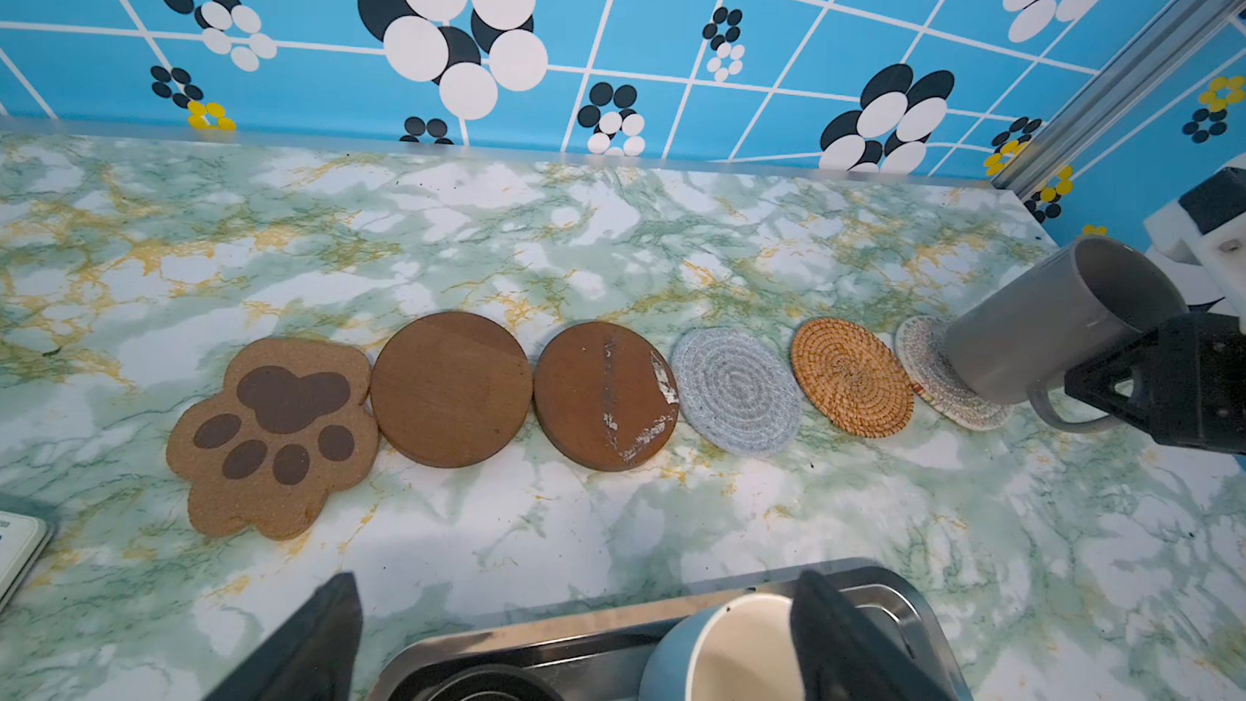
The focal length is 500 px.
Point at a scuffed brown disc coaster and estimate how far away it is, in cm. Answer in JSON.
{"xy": [604, 385], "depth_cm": 36.7}
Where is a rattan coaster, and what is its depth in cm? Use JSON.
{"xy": [851, 375], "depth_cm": 42.3}
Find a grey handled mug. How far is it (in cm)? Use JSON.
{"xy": [1004, 366], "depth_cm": 38.9}
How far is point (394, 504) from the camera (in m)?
0.308
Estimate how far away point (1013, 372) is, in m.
0.385
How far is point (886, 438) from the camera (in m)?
0.401
